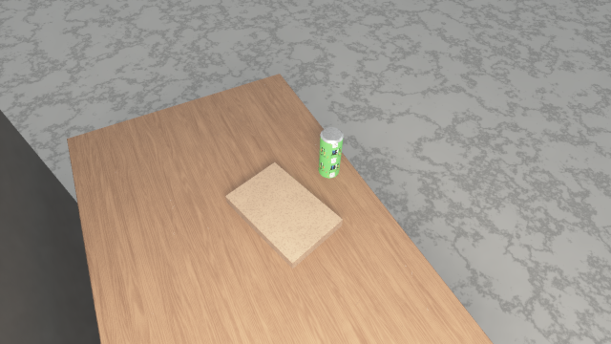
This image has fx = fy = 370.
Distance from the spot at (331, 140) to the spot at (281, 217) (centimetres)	20.6
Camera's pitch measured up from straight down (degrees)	39
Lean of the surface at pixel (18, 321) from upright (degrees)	0
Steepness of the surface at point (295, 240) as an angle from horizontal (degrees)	0
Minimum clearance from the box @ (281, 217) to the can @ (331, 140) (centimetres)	6.9
